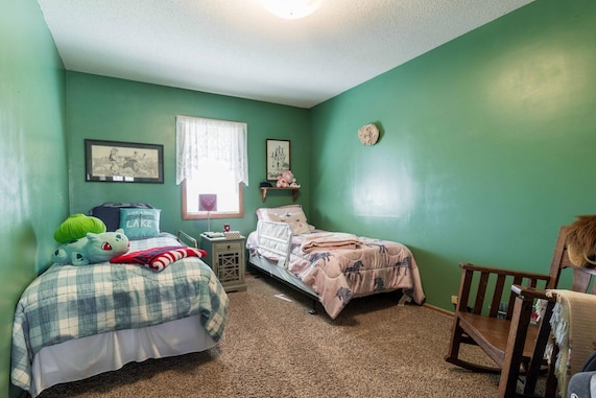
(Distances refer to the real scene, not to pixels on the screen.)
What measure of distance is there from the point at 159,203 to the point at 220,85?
5.38ft

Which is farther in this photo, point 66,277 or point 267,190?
point 267,190

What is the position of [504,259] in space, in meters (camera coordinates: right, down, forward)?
(1.61, 0.48, 2.27)

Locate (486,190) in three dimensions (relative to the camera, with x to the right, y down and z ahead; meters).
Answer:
(1.55, -0.07, 2.40)

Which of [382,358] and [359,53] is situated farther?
[359,53]

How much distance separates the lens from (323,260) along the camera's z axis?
257 cm

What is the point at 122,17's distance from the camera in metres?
2.28

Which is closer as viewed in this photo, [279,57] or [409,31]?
[409,31]

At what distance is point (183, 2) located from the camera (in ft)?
6.91

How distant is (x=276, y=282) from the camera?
3.72 metres

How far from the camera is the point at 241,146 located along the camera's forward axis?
408 centimetres

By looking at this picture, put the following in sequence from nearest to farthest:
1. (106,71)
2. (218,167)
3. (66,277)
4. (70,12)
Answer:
(66,277) → (70,12) → (106,71) → (218,167)

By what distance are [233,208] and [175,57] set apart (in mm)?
1937

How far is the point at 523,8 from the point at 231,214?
140 inches

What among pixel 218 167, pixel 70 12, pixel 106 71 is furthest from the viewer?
pixel 218 167

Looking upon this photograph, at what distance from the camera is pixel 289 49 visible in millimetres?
2791

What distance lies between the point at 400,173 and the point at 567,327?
83.1 inches

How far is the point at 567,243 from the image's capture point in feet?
4.78

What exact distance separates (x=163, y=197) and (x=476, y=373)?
3517mm

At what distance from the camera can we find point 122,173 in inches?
136

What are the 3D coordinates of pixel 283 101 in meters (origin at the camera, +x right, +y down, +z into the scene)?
(-0.22, -1.41, 4.33)

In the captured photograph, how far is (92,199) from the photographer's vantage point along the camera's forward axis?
10.9 ft

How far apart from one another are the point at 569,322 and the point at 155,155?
12.7ft
